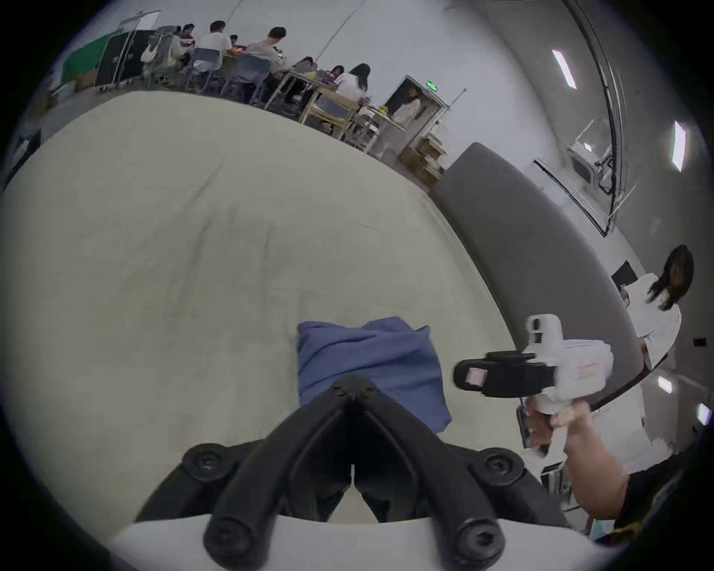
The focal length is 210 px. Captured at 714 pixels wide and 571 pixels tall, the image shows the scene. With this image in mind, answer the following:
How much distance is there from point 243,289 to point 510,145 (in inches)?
360.79

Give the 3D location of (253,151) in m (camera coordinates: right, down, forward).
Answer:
(-0.277, -0.362, 0.444)

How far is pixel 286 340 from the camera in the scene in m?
0.24

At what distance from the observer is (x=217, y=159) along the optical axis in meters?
0.35

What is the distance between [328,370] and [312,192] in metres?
0.41

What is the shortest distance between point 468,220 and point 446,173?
0.42 m

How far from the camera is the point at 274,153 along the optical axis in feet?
1.60

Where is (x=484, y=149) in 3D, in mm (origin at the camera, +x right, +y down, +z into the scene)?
(752, -809, 930)

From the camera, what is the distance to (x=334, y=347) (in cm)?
23.2

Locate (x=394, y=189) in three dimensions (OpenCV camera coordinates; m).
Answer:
(0.167, -0.434, 0.871)

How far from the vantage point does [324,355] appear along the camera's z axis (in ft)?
0.74

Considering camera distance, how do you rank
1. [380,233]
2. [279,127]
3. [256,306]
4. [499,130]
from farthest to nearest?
1. [499,130]
2. [279,127]
3. [380,233]
4. [256,306]

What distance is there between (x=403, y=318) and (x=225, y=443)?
33.8cm

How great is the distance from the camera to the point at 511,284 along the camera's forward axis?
76.0 centimetres

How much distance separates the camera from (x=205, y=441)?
12.6 cm

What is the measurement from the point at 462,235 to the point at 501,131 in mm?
7625

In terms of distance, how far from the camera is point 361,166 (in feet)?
2.69

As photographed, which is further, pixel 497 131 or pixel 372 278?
pixel 497 131

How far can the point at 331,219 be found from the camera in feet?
1.46

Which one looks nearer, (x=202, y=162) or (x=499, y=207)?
(x=202, y=162)

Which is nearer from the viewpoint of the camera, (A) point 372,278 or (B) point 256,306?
(B) point 256,306

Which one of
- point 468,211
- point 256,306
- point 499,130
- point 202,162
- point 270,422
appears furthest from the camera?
point 499,130

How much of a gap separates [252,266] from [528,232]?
40.10 inches
